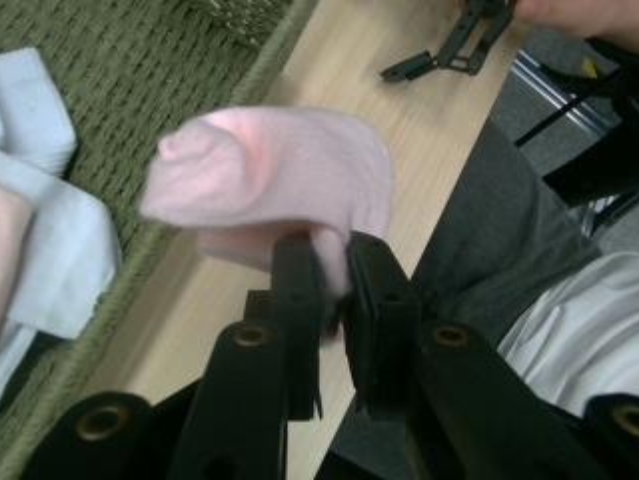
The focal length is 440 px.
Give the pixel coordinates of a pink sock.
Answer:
[282, 181]

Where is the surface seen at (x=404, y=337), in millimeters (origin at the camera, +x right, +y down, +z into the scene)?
(15, 17, 79)

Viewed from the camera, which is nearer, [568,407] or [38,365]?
[38,365]

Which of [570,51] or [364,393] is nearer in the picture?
[364,393]

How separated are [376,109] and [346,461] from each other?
0.364 metres

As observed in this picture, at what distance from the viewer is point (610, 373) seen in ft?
1.197

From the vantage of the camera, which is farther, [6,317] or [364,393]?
[6,317]

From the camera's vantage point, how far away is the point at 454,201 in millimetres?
461

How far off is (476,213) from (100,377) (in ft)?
1.243

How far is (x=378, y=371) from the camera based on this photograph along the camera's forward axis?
0.080 meters

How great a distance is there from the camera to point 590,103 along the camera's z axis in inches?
56.54

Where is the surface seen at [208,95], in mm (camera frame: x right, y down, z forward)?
(-77, -100, 295)

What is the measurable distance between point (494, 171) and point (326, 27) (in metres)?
0.236

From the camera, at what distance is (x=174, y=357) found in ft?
0.909

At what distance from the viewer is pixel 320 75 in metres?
0.336

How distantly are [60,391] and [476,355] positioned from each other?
15.0cm

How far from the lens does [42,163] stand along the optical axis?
0.778ft

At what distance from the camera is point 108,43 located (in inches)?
10.76
